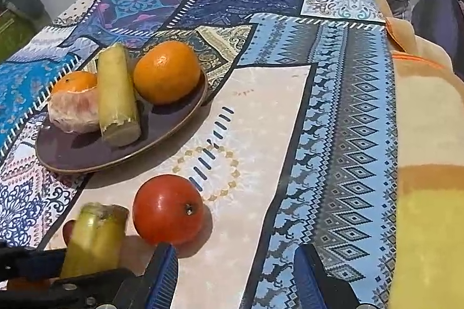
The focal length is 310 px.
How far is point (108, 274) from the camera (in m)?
0.156
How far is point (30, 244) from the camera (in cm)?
21.9
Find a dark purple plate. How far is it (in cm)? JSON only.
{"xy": [60, 151], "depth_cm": 27.9}
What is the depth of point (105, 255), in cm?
16.8
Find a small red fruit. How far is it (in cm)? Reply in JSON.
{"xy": [167, 205], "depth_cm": 18.9}
